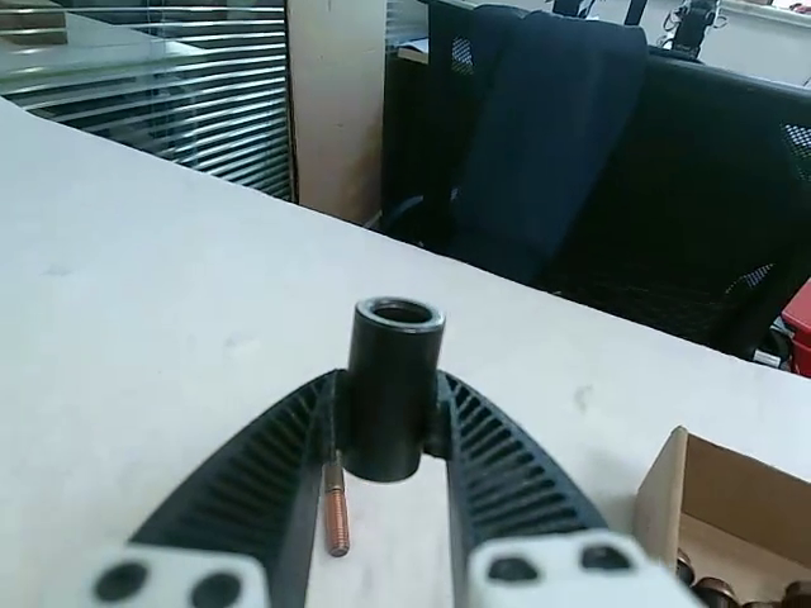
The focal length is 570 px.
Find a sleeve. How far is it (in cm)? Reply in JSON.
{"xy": [395, 343], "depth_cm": 11.3}
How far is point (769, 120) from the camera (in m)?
0.47
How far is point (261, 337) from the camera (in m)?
0.39
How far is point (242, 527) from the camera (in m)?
0.09
